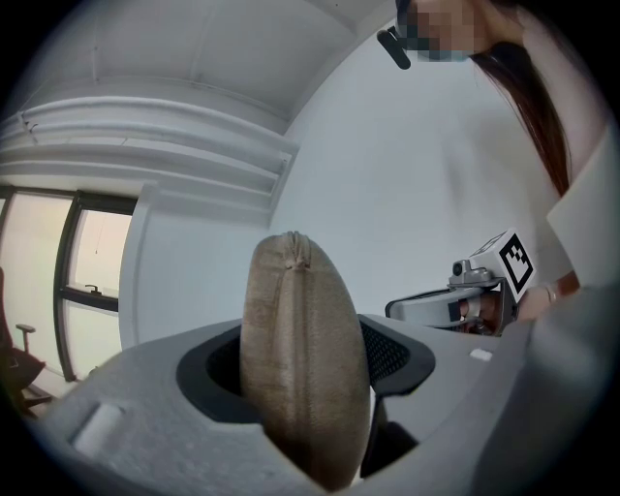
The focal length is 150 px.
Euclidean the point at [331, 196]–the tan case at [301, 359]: 24.3 inches
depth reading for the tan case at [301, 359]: 2.3 inches
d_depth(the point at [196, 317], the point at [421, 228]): 17.3 inches
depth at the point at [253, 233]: 44.3 inches
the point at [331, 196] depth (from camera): 23.9 inches
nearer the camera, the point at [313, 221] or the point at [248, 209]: The point at [313, 221]
